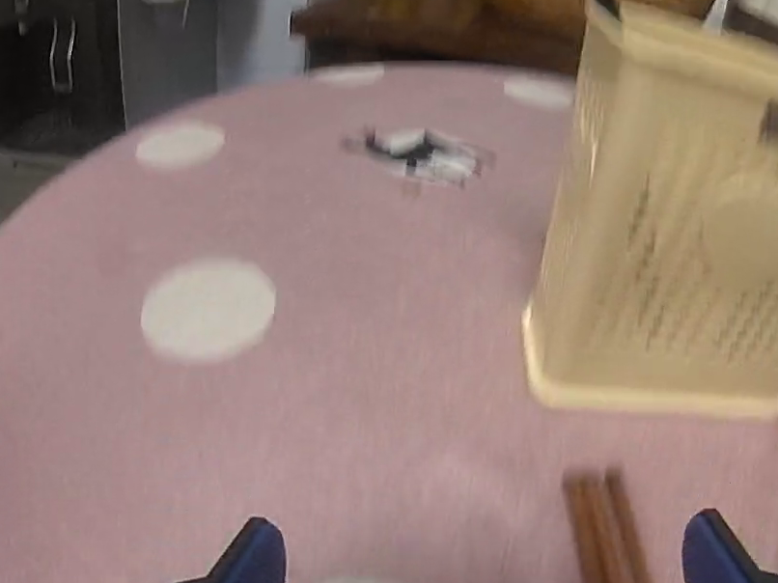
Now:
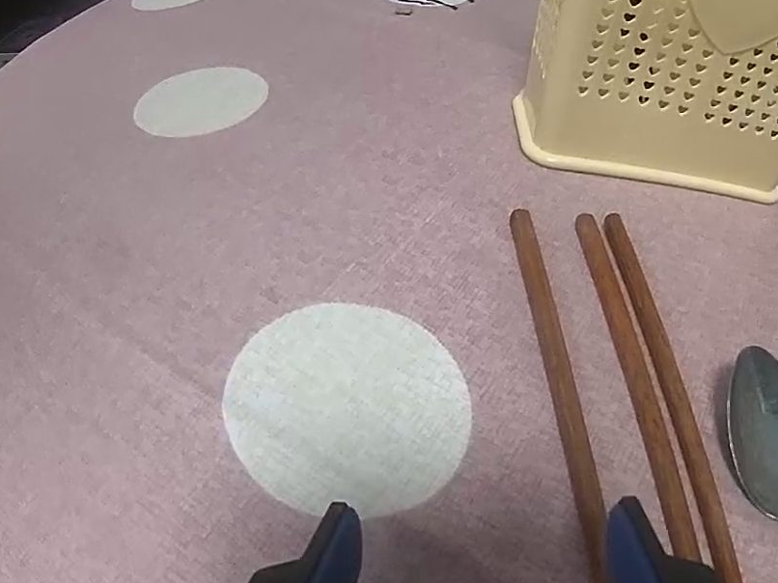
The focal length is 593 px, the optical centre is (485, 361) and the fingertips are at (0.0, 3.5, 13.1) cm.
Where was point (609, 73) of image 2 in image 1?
[619, 315]
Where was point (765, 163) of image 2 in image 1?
[770, 381]
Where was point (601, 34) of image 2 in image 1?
[614, 280]
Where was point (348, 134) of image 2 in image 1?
[356, 366]
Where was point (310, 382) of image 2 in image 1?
out of view
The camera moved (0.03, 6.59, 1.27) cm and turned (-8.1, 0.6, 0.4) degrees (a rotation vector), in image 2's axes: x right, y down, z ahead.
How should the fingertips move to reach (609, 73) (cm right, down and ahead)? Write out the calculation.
Match in image 1: (619, 315)
Lens distortion: too large to triangulate
Depth ≈ 21.1 cm
Right of the camera ≈ 4.9 cm
Down from the camera ≈ -11.4 cm
From the fingertips = (right, down, depth) - fingertips = (4.9, -11.4, 21.1) - (0.0, 3.5, 13.1) = (4.9, -14.9, 8.0) cm
Is that point where the fingertips would close? no
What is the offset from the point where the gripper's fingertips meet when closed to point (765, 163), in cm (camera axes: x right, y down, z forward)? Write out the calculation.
Match in image 1: (770, 381)
Lens distortion: too large to triangulate
Depth ≈ 24.6 cm
Right of the camera ≈ 13.2 cm
Down from the camera ≈ -9.3 cm
From the fingertips = (right, down, depth) - fingertips = (13.2, -9.3, 24.6) - (0.0, 3.5, 13.1) = (13.2, -12.8, 11.5) cm
Is that point where the fingertips would close? no
